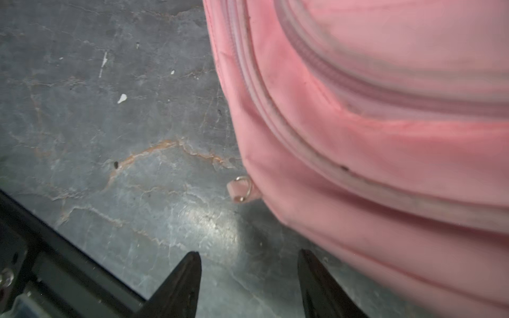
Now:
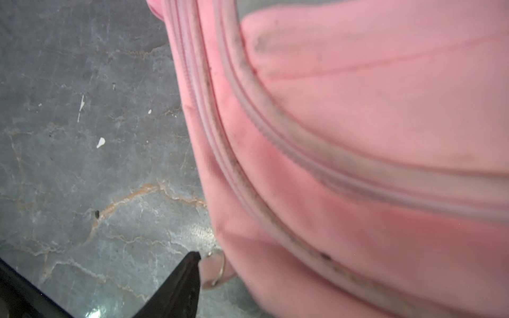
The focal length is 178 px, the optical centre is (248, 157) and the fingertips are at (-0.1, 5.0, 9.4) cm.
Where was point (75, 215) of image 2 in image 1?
[94, 165]
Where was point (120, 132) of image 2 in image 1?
[142, 90]
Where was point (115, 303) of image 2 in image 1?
[130, 245]
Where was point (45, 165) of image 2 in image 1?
[65, 117]
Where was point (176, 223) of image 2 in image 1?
[192, 176]
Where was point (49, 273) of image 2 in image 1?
[67, 217]
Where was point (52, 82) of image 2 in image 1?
[74, 37]
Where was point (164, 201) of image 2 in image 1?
[182, 156]
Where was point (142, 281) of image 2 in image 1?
[157, 226]
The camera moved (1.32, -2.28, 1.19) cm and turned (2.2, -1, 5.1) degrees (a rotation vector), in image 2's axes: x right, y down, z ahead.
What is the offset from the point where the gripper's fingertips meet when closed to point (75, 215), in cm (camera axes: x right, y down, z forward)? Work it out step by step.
Same point in image 1: (94, 165)
Lens distortion: small, but non-square pixels can throw off triangulation
Depth ≈ 16.1 cm
Right of the camera ≈ -15.7 cm
Down from the camera ≈ 4.9 cm
Offset = (right, down, depth) − fingertips = (-15.7, 4.9, 16.1) − (-0.1, 5.0, 9.4) = (-15.6, -0.1, 6.7) cm
Is that point where the fingertips would close? no
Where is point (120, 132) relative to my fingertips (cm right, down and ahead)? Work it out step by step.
Same point in image 1: (142, 90)
Lens distortion: small, but non-square pixels can throw off triangulation
Depth ≈ 15.9 cm
Right of the camera = (x − centre x) × depth / focal length = (120 − 248) × 15.9 / 178 = -11.4 cm
Down from the camera = (y − centre y) × depth / focal length = (132 − 157) × 15.9 / 178 = -2.2 cm
Offset = (right, down, depth) − fingertips = (-11.4, -2.2, 15.9) − (-0.1, 5.0, 9.4) = (-11.3, -7.2, 6.5) cm
Is that point where the fingertips would close? no
